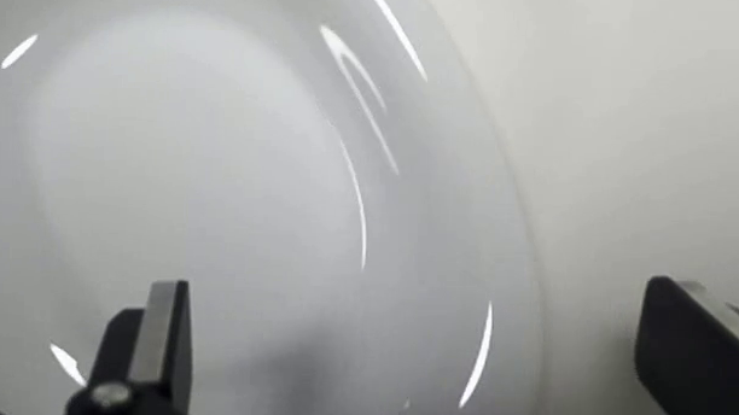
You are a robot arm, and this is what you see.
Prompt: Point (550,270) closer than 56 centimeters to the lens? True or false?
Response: True.

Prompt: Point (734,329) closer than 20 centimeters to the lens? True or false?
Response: True.

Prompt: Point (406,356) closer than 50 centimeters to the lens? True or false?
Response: True.

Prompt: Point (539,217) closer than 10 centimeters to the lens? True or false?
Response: False.

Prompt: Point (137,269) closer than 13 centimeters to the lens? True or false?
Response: False.

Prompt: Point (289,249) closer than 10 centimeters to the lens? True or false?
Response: False.

